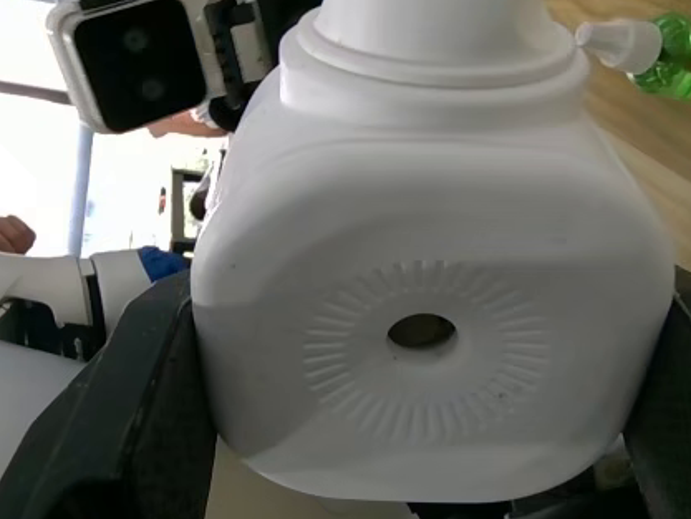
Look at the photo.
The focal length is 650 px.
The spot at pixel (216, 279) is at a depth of 2.9 inches.
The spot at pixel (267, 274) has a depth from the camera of 2.8 inches.
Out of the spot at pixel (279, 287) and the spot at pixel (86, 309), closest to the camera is the spot at pixel (279, 287).
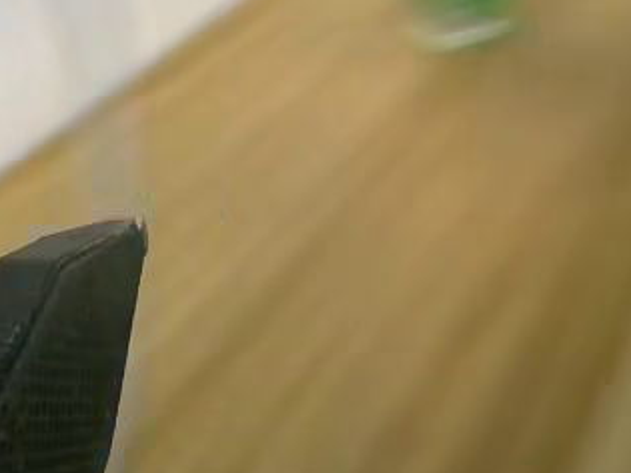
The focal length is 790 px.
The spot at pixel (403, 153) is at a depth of 13.8 inches.
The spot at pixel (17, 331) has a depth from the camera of 2.8 inches.
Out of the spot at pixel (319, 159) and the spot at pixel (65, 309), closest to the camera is the spot at pixel (65, 309).
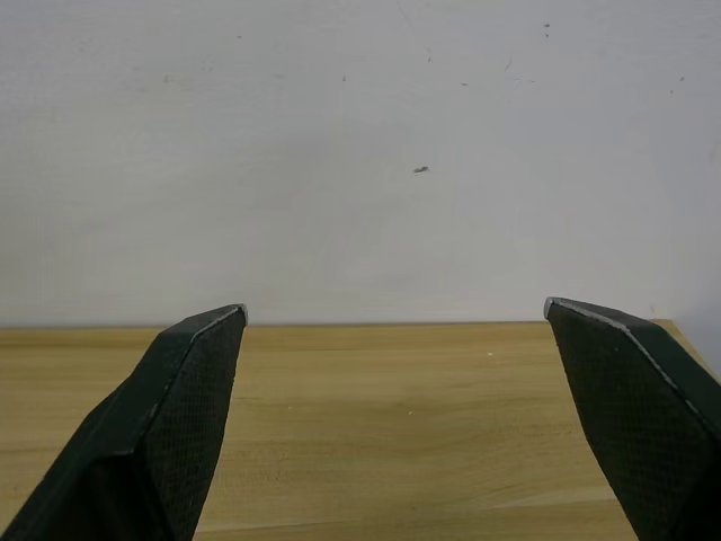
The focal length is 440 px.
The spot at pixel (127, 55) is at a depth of 7.3 inches.
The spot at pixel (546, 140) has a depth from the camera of 9.0 inches.
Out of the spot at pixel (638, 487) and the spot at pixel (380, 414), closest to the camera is the spot at pixel (638, 487).
